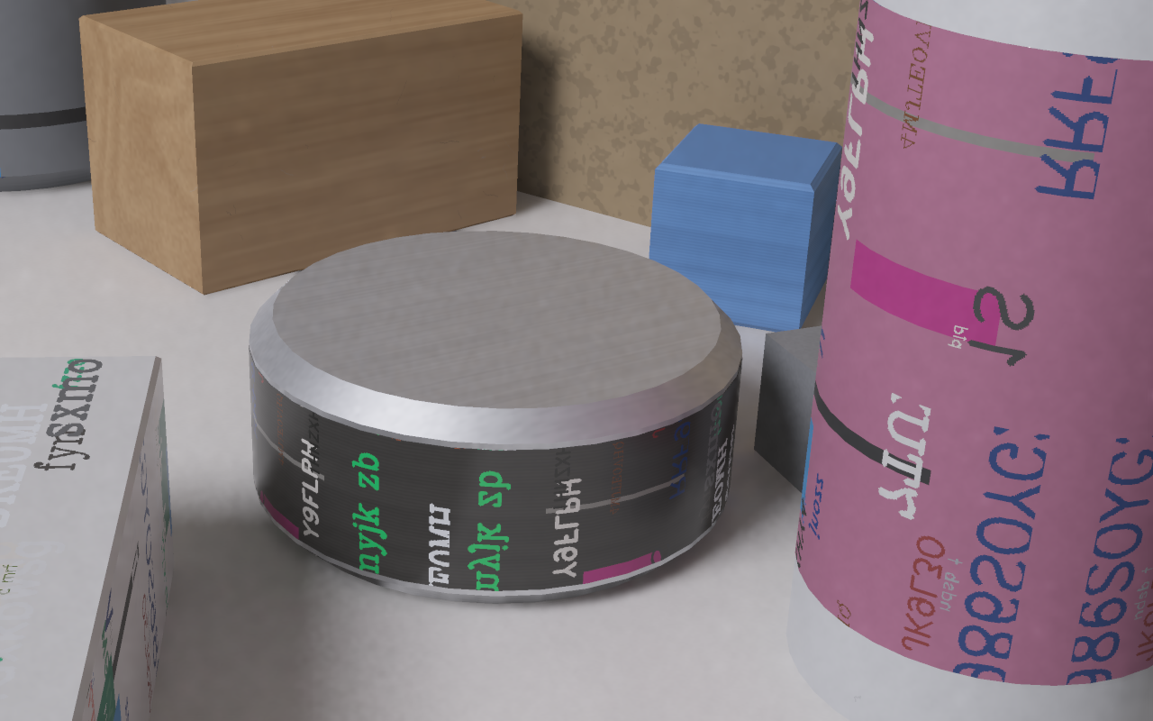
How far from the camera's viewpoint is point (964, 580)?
0.23 meters

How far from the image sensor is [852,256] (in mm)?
229

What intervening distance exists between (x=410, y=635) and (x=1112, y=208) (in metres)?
0.12

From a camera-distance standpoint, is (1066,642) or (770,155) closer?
(1066,642)

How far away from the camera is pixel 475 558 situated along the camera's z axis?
0.864ft

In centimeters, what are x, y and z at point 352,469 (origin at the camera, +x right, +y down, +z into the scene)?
(-3.5, 1.7, 26.3)

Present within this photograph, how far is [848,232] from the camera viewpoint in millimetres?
230

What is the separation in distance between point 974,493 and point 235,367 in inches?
6.90

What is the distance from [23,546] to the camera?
8.18 inches

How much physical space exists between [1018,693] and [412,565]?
0.307ft

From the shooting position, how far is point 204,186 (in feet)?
1.21

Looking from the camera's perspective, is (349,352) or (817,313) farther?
(817,313)

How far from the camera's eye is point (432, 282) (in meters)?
0.30

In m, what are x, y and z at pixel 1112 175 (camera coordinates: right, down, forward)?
(0.064, -0.022, 0.202)

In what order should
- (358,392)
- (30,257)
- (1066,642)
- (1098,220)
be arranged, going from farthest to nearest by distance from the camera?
(30,257), (358,392), (1066,642), (1098,220)

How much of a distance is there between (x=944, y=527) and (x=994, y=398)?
0.02 metres

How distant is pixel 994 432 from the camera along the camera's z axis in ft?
0.72
